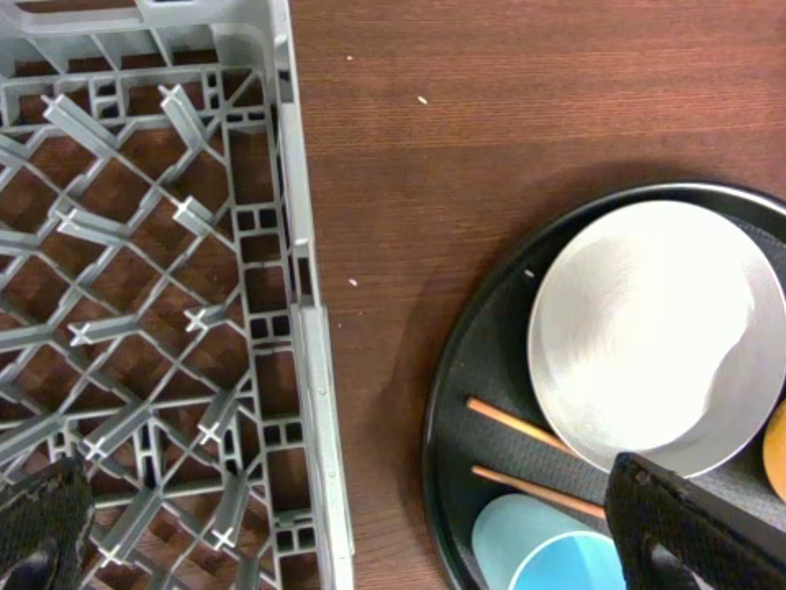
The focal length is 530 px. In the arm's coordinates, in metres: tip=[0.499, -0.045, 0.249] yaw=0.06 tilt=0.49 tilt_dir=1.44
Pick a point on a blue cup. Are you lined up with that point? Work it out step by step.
Blue cup: at (578, 562)
Going straight down, the gripper lands at: (317, 375)
Offset right in the image ≈ 0.152 m
Offset up in the image ≈ -0.113 m
Image right, in the arm's axes = (cos(yaw), sin(yaw)) = (cos(0.06), sin(0.06)) = (0.998, 0.060)
Image up, in the arm's axes = (-sin(yaw), cos(yaw)) = (-0.060, 0.998)
Move = offset right × image right + offset up × image up = 0.152 × (0.998, 0.060) + (-0.113) × (-0.060, 0.998) = (0.158, -0.104) m
Target = tip + move = (0.499, -0.045) + (0.158, -0.104) = (0.657, -0.149) m
Length of the move = √(0.158² + (-0.104)²) = 0.189 m
Lined up (within 0.02 m)? 0.189 ≥ 0.02, so no
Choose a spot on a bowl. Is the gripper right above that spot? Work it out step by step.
Bowl: at (659, 328)
Going straight down, the gripper lands at: (317, 375)
Offset right in the image ≈ 0.241 m
Offset up in the image ≈ 0.020 m
Image right, in the arm's axes = (cos(yaw), sin(yaw)) = (cos(0.06), sin(0.06)) = (0.998, 0.060)
Image up, in the arm's axes = (-sin(yaw), cos(yaw)) = (-0.060, 0.998)
Move = offset right × image right + offset up × image up = 0.241 × (0.998, 0.060) + 0.020 × (-0.060, 0.998) = (0.239, 0.034) m
Target = tip + move = (0.499, -0.045) + (0.239, 0.034) = (0.738, -0.011) m
Length of the move = √(0.239² + 0.034²) = 0.241 m
Lined up (within 0.02 m)? 0.241 ≥ 0.02, so no
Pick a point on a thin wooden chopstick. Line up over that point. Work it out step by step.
Thin wooden chopstick: at (583, 505)
Going straight down, the gripper lands at: (317, 375)
Offset right in the image ≈ 0.187 m
Offset up in the image ≈ -0.102 m
Image right, in the arm's axes = (cos(yaw), sin(yaw)) = (cos(0.06), sin(0.06)) = (0.998, 0.060)
Image up, in the arm's axes = (-sin(yaw), cos(yaw)) = (-0.060, 0.998)
Move = offset right × image right + offset up × image up = 0.187 × (0.998, 0.060) + (-0.102) × (-0.060, 0.998) = (0.193, -0.091) m
Target = tip + move = (0.499, -0.045) + (0.193, -0.091) = (0.692, -0.136) m
Length of the move = √(0.193² + (-0.091)²) = 0.213 m
Lined up before the move (within 0.02 m)? 0.213 ≥ 0.02, so no
